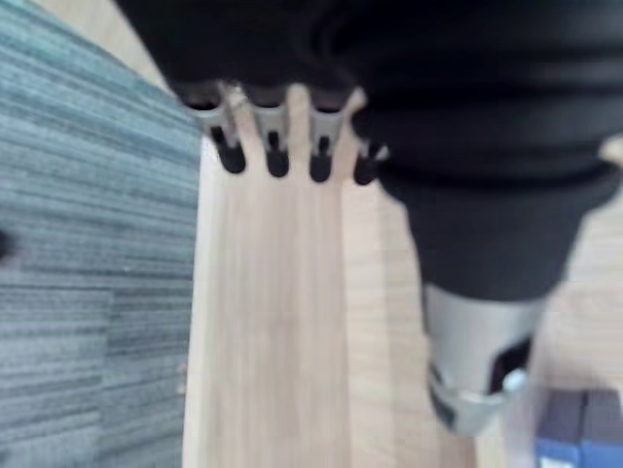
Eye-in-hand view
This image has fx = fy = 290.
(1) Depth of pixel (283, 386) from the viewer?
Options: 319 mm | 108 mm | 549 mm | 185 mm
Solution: 549 mm
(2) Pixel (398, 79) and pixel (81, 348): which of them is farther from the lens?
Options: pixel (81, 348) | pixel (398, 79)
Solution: pixel (81, 348)
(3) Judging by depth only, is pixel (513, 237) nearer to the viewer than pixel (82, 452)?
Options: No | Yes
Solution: Yes
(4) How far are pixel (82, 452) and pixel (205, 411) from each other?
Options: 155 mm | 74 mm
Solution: 155 mm
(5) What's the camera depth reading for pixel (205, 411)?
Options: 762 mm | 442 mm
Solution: 442 mm
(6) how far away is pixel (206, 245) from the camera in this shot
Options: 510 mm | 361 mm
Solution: 510 mm
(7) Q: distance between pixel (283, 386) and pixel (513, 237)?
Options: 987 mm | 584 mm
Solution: 584 mm
